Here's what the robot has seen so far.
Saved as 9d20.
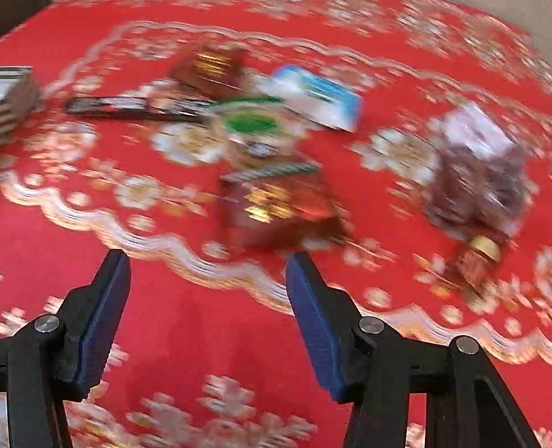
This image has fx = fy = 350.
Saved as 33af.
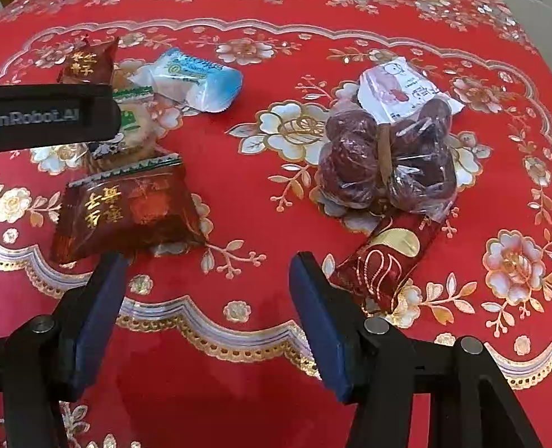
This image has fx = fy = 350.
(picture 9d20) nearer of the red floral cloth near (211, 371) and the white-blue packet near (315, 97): The red floral cloth
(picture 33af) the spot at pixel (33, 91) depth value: 0.08 m
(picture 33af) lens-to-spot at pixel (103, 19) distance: 0.30 m
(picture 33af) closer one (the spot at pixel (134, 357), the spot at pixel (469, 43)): The spot at pixel (134, 357)
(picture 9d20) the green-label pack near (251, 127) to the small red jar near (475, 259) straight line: 0.17 m
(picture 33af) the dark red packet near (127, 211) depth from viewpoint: 0.15 m
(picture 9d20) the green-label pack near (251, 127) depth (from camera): 0.21 m
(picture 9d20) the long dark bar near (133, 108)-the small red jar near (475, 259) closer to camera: The small red jar
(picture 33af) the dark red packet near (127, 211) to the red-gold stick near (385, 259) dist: 0.12 m
